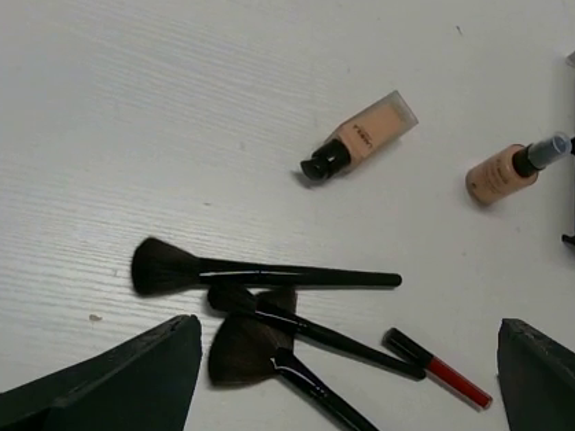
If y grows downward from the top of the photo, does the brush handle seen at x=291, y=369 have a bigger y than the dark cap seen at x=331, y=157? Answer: yes
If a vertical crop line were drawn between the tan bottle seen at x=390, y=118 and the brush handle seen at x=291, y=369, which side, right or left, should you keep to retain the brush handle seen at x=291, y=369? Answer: left
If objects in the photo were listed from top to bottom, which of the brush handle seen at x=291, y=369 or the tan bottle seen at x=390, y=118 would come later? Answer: the brush handle
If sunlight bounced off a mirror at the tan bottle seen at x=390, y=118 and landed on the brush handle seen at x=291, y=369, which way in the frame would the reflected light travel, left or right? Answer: left
